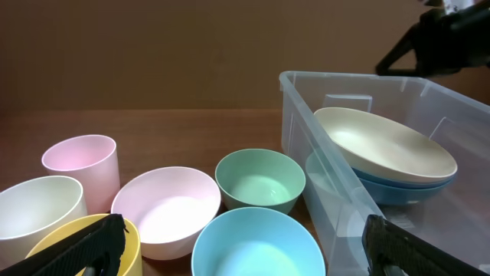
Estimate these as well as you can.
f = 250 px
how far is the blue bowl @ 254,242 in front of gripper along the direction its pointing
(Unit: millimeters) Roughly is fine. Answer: It's 127 mm.
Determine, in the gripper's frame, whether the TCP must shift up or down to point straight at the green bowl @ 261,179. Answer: It's down.
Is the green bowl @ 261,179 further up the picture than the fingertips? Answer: Yes.
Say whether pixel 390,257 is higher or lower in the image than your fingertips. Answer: In the image, pixel 390,257 appears lower than the fingertips.
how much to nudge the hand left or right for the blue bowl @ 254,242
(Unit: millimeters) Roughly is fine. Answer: That's 10 mm right.
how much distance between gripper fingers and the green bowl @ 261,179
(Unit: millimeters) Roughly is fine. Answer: 290 mm, roughly.
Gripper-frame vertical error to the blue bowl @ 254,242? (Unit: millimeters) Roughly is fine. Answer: Moving 154 mm down aligns it.
